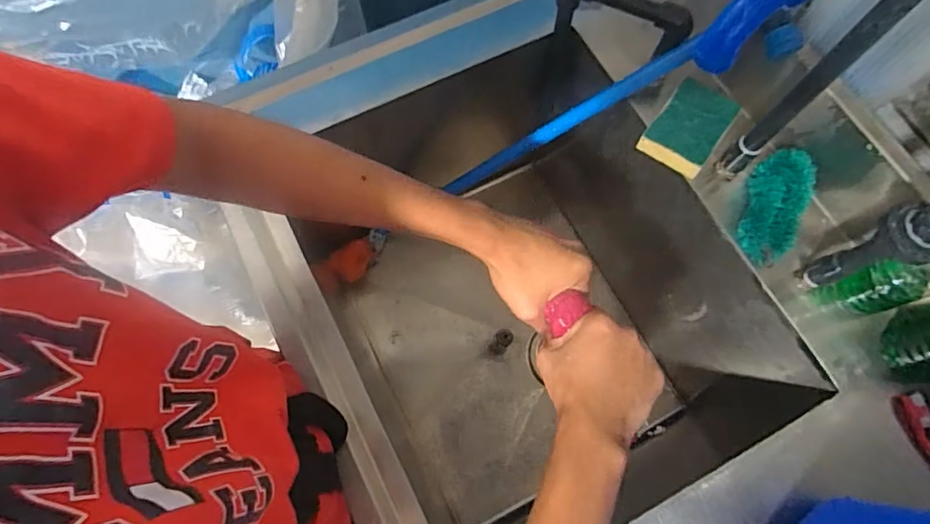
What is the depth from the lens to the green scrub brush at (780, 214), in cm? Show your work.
Edge pixels: (798, 147), (753, 265)
Actual size across the line of sight ≈ 13.5 cm
Size in pixels = √((798 - 753)² + (265 - 147)²) = 126 px
Focal length ≈ 520 px
Depth = focal length × actual size / size in pixels = 520 × 13.5 / 126 = 55.7 cm
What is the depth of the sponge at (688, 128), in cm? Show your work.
Edge pixels: (717, 88), (665, 165)
Actual size across the line of sight ≈ 10.4 cm
Size in pixels = √((717 - 665)² + (165 - 88)²) = 93 px
Depth = focal length × actual size / size in pixels = 520 × 10.4 / 93 = 58.2 cm
